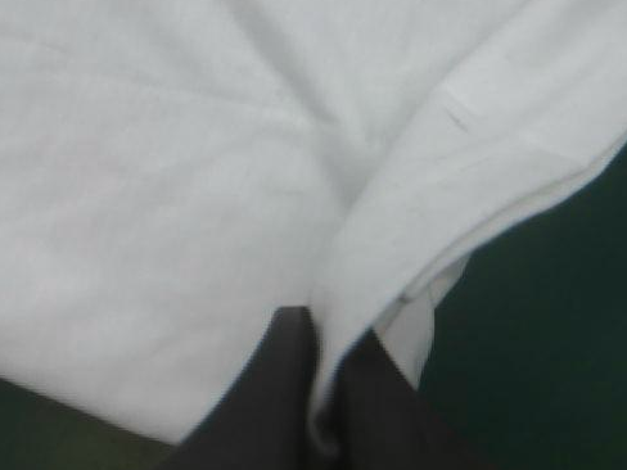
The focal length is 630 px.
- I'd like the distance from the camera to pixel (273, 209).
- 19.8 centimeters
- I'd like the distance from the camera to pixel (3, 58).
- 18.7 centimeters
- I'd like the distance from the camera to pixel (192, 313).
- 20.0 centimeters
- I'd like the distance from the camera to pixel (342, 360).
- 9.6 centimeters
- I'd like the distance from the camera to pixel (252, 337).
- 20.3 centimeters
